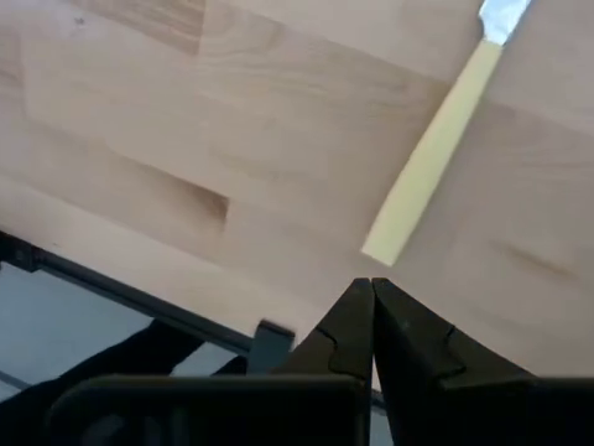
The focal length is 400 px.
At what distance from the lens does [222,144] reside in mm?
220

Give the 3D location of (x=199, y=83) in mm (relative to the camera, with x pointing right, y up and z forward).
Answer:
(-49, 71, 210)

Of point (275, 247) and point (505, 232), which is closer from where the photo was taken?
point (505, 232)

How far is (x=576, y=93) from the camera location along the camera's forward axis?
16.0 cm

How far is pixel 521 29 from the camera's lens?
0.16m

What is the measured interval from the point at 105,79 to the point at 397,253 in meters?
0.18

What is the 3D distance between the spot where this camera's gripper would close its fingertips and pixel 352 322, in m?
0.03

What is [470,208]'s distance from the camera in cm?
19.3

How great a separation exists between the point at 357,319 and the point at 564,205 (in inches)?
6.08

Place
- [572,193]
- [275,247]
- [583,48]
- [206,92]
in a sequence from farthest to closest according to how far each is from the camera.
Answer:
1. [275,247]
2. [206,92]
3. [572,193]
4. [583,48]

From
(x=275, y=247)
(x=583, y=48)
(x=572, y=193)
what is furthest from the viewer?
(x=275, y=247)

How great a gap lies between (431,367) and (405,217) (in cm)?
14.0

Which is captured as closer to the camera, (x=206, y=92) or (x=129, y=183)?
(x=206, y=92)

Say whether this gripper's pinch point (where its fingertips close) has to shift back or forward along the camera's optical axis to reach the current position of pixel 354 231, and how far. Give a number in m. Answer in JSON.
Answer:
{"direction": "forward", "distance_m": 0.108}

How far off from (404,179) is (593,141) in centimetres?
8.4

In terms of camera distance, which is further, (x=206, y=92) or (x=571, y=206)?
(x=206, y=92)

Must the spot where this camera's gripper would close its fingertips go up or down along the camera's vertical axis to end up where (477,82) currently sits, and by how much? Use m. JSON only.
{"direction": "up", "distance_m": 0.079}

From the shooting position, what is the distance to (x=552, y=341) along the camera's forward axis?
0.674 feet

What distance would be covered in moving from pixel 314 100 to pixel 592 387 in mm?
180

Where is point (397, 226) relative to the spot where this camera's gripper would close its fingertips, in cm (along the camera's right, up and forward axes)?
(3.1, 1.8, 8.8)

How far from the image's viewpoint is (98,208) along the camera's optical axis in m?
0.26

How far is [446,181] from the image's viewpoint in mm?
191

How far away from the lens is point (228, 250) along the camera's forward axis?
246 millimetres

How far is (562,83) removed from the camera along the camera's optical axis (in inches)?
6.32

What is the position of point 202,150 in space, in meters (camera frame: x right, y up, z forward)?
(-0.051, 0.040, 0.225)

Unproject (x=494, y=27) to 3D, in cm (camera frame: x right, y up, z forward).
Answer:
(8.1, 8.0, 15.8)

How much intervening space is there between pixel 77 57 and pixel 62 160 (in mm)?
64
